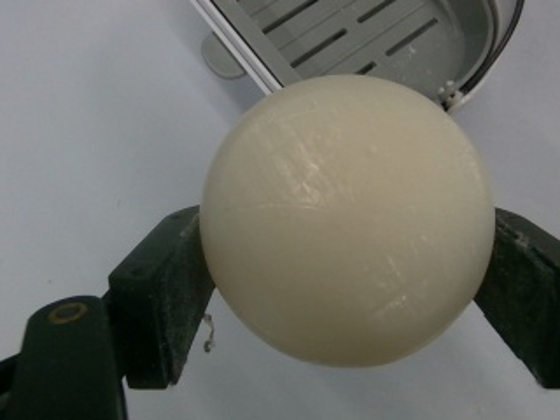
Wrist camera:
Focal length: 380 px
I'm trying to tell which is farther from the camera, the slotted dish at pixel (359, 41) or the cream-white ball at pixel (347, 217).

The slotted dish.

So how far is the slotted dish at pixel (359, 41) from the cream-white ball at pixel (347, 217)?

127 mm.

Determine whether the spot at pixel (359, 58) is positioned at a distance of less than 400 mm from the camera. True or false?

True.

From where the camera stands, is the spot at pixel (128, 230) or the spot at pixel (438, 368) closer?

The spot at pixel (438, 368).

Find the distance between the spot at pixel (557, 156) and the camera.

151 mm.

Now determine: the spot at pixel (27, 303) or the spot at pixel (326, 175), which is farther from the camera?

The spot at pixel (27, 303).

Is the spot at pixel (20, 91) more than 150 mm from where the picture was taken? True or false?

True.

